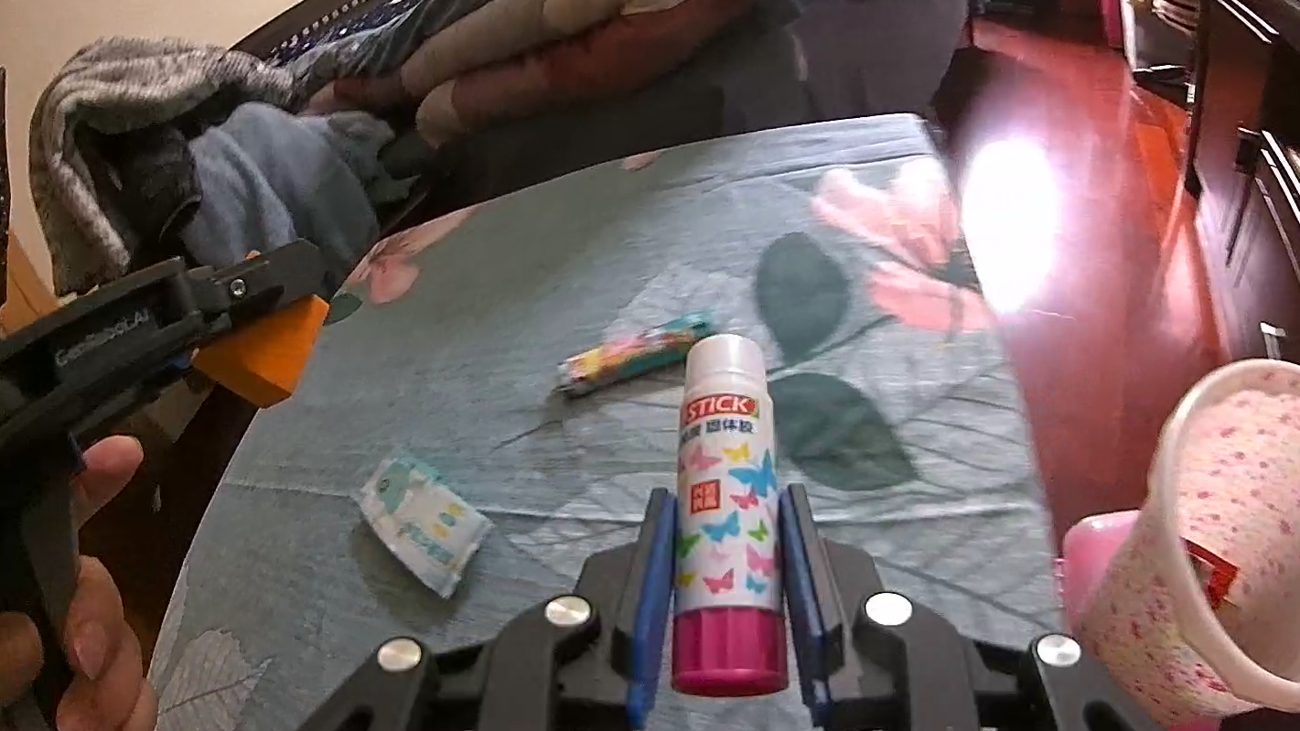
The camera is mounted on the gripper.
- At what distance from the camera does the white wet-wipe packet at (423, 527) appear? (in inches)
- 8.5 inches
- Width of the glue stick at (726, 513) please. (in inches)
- 0.8 inches
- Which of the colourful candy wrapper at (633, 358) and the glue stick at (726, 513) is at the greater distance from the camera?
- the colourful candy wrapper
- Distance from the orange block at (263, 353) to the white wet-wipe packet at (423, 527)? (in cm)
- 11.5 centimetres
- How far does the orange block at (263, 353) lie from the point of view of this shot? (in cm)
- 13.0 centimetres
